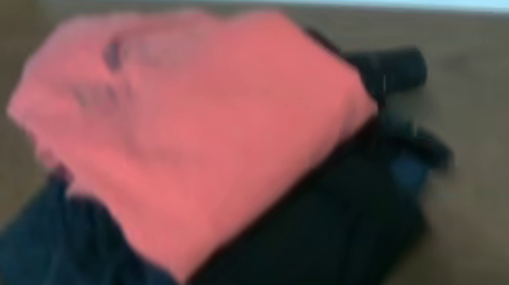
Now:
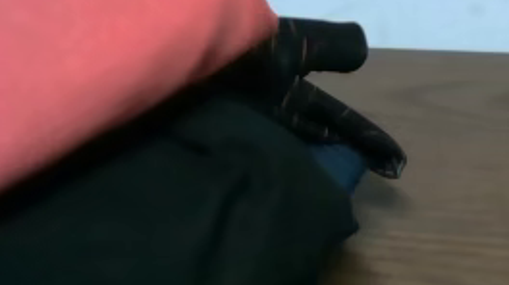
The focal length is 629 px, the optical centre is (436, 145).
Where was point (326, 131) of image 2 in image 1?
[402, 151]
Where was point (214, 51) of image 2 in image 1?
[341, 138]
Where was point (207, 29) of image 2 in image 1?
[337, 129]
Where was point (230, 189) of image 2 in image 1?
[355, 216]
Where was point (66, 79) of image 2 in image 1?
[268, 170]
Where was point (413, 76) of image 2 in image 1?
[458, 41]
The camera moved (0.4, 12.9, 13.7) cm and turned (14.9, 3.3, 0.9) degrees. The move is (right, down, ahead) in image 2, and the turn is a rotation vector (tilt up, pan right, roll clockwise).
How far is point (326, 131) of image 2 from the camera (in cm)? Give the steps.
In image 1: (402, 151)
Lens distortion: small
With the camera's turn undone = (402, 151) rotated by (-14.9, -3.3, -0.9) degrees = (365, 320)
Shift in y = 320 - 131 = 189 px
Pixels from centre = 320 - 145 = 175 px
Depth = (focal length × move down - pixels from centre × move ahead) / shift = (629 × 12.9 - 175 × 13.7) / 189 = (8114.1 - 2397.5) / 189 = 5716.6 / 189 = 30.2 cm
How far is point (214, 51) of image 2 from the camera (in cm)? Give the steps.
In image 1: (341, 138)
Lens distortion: small
With the camera's turn undone = (341, 138) rotated by (-14.9, -3.3, -0.9) degrees = (301, 308)
Shift in y = 308 - 51 = 257 px
Pixels from centre = 308 - 145 = 163 px
Depth = (focal length × move down - pixels from centre × move ahead) / shift = (629 × 12.9 - 163 × 13.7) / 257 = (8114.1 - 2233.1) / 257 = 5881 / 257 = 22.9 cm
